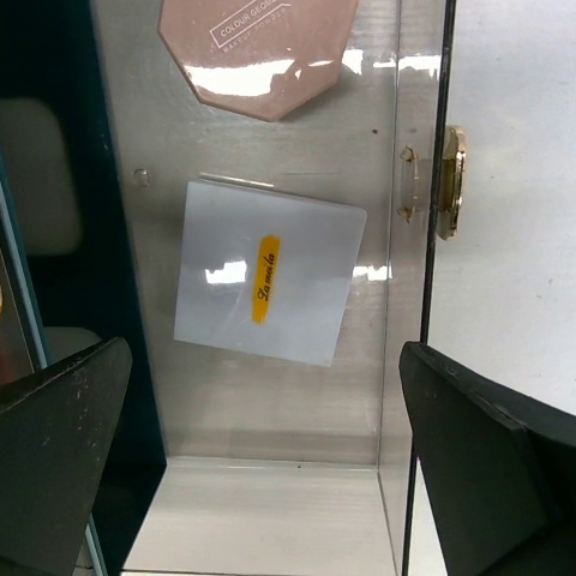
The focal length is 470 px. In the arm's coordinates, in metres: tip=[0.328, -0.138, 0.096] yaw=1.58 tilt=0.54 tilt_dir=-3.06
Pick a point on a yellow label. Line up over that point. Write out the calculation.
Yellow label: at (267, 286)
Spot straight below the gripper: (278, 276)
Error right in the image ≈ -0.005 m
Error up in the image ≈ -0.005 m
Image right, in the arm's axes = (cos(yaw), sin(yaw)) = (cos(1.58), sin(1.58)) = (-0.009, 1.000)
Image up, in the arm's axes = (-sin(yaw), cos(yaw)) = (-1.000, -0.009)
Move = error right × image right + error up × image up = -0.005 × (-0.009, 1.000) + (-0.005) × (-1.000, -0.009) = (0.005, -0.005) m
Goal = tip + move = (0.328, -0.138) + (0.005, -0.005) = (0.333, -0.143) m
Length of the move = √(0.005² + (-0.005)²) = 0.007 m
Already lined up (within 0.02 m)? 0.007 < 0.02, so yes
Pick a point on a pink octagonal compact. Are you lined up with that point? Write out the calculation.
Pink octagonal compact: at (259, 47)
Spot straight below the gripper: (278, 276)
Error right in the image ≈ -0.004 m
Error up in the image ≈ 0.092 m
Image right, in the arm's axes = (cos(yaw), sin(yaw)) = (cos(1.58), sin(1.58)) = (-0.009, 1.000)
Image up, in the arm's axes = (-sin(yaw), cos(yaw)) = (-1.000, -0.009)
Move = error right × image right + error up × image up = -0.004 × (-0.009, 1.000) + 0.092 × (-1.000, -0.009) = (-0.092, -0.005) m
Goal = tip + move = (0.328, -0.138) + (-0.092, -0.005) = (0.236, -0.143) m
Length of the move = √((-0.092)² + (-0.005)²) = 0.092 m
Lined up (within 0.02 m)? 0.092 ≥ 0.02, so no
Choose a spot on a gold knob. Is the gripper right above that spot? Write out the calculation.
Gold knob: at (453, 181)
Spot straight below the gripper: (278, 276)
Error right in the image ≈ 0.059 m
Error up in the image ≈ 0.050 m
Image right, in the arm's axes = (cos(yaw), sin(yaw)) = (cos(1.58), sin(1.58)) = (-0.009, 1.000)
Image up, in the arm's axes = (-sin(yaw), cos(yaw)) = (-1.000, -0.009)
Move = error right × image right + error up × image up = 0.059 × (-0.009, 1.000) + 0.050 × (-1.000, -0.009) = (-0.051, 0.059) m
Goal = tip + move = (0.328, -0.138) + (-0.051, 0.059) = (0.277, -0.079) m
Length of the move = √((-0.051)² + 0.059²) = 0.078 m
Lined up (within 0.02 m)? 0.078 ≥ 0.02, so no
